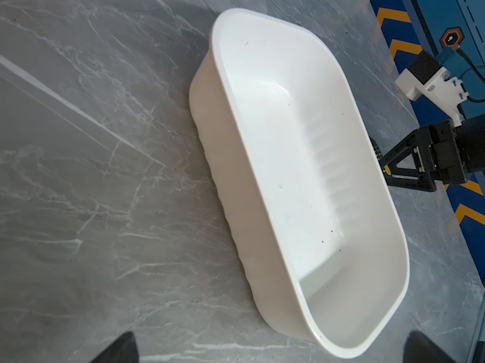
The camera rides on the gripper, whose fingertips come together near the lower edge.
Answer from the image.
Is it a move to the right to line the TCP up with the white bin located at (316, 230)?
Yep.
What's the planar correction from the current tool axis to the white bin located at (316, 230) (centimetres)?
Right by 4.0 centimetres, down by 7.3 centimetres.
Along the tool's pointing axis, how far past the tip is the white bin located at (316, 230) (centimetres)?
17.4 centimetres.
